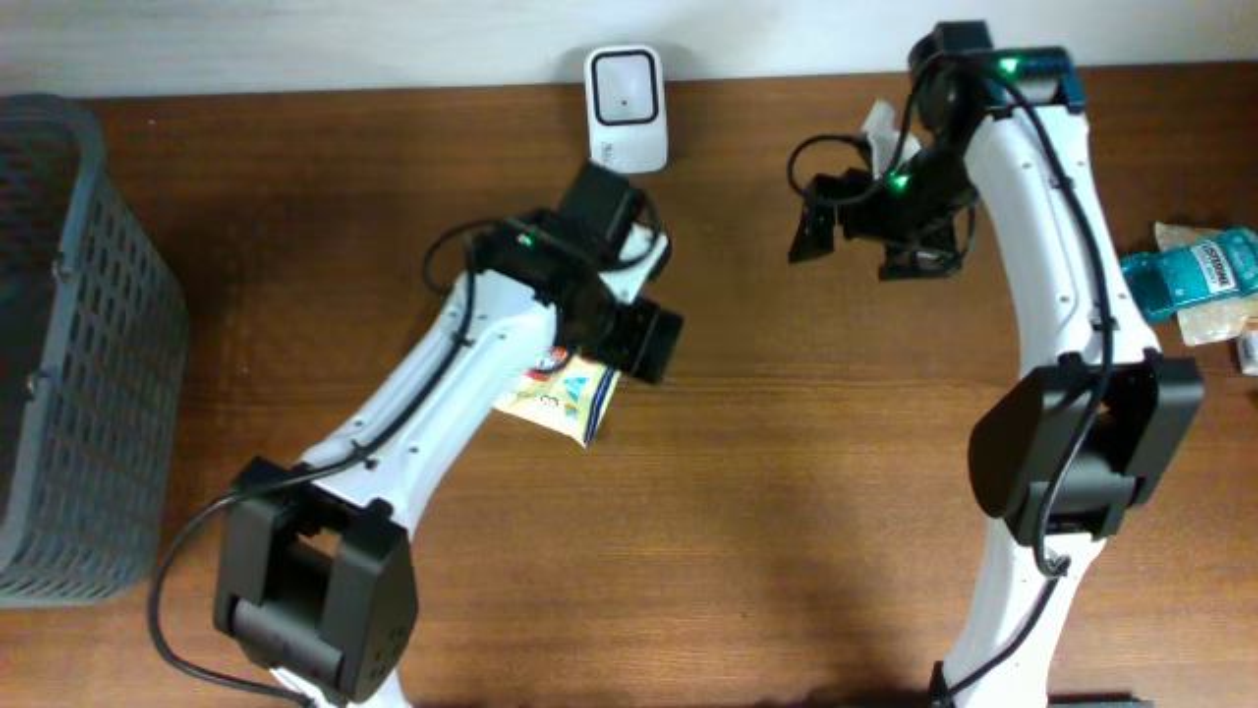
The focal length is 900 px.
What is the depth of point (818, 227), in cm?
74.5
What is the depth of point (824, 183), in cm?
75.8
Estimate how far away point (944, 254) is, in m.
0.75
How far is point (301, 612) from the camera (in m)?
0.47
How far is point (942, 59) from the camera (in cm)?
67.5
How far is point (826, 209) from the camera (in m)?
0.75
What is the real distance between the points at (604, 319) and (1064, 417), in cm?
33.4
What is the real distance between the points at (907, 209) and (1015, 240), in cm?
15.7
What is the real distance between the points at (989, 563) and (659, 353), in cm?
29.8
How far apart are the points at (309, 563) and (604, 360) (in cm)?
31.6
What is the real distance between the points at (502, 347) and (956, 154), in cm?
34.1
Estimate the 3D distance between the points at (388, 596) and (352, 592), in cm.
1.9
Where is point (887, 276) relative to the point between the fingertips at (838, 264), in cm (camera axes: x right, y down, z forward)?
4.7, 1.1, 0.4
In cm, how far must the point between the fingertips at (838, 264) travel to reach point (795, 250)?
5.4
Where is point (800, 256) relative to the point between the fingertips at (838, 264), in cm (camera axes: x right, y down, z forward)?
-4.3, -0.2, -4.6
